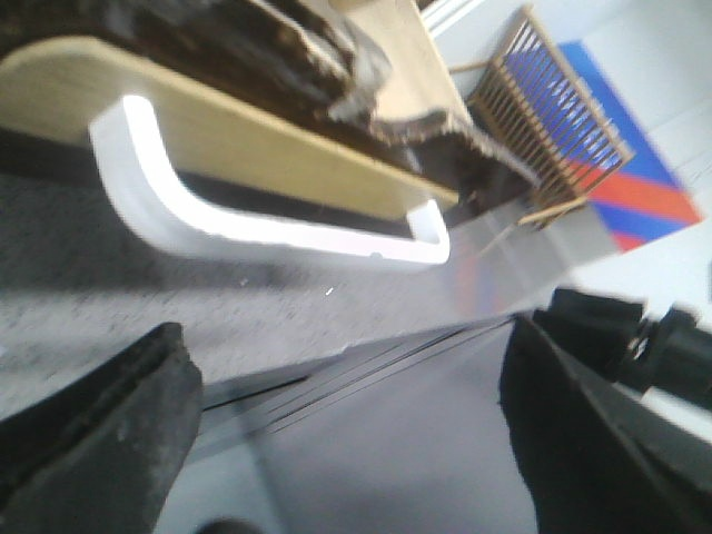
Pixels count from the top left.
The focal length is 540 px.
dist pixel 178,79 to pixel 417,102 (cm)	24.5
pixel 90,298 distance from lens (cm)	25.6
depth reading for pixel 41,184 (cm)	26.4
